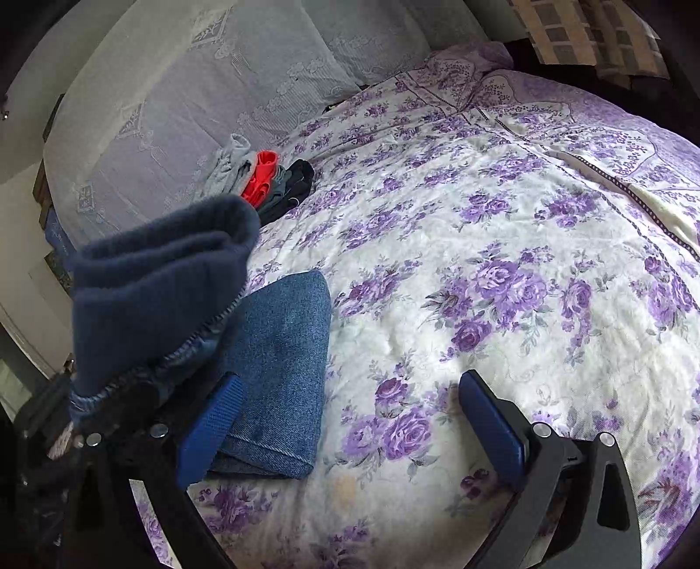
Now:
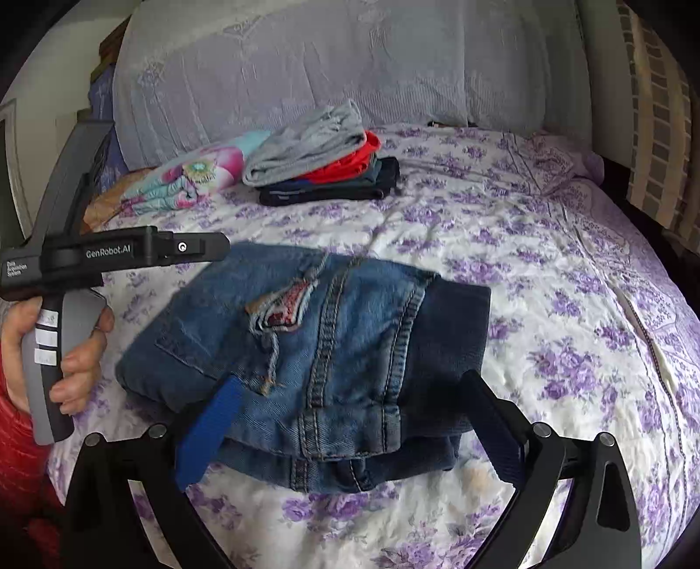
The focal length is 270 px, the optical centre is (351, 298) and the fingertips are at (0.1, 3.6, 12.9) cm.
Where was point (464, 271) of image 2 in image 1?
[360, 233]
